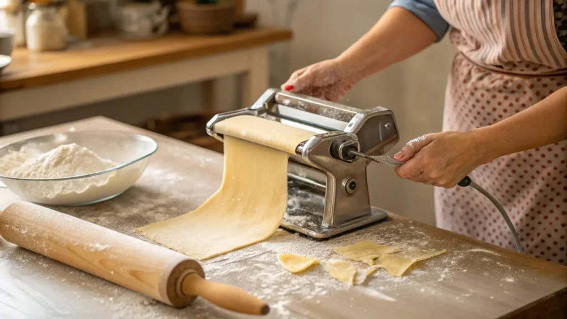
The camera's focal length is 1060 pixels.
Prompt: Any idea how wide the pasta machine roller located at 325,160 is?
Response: 0.2 meters

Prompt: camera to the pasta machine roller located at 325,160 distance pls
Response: 1.3 meters

